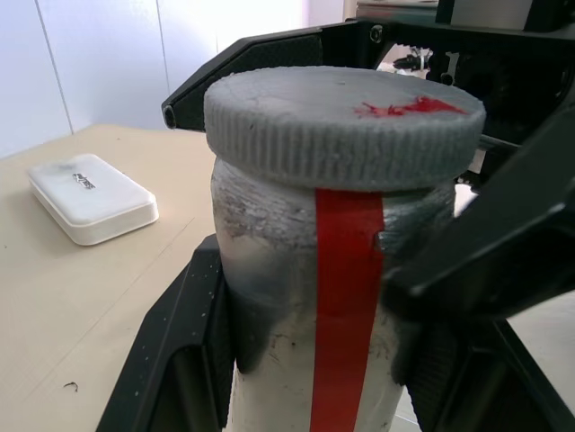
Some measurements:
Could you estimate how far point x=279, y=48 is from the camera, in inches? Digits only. 3.6
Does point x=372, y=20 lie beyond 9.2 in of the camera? Nope.
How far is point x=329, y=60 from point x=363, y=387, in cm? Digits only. 8.7
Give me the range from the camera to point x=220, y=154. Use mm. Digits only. 60
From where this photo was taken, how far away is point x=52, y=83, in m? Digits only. 0.666
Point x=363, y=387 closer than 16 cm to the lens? Yep.
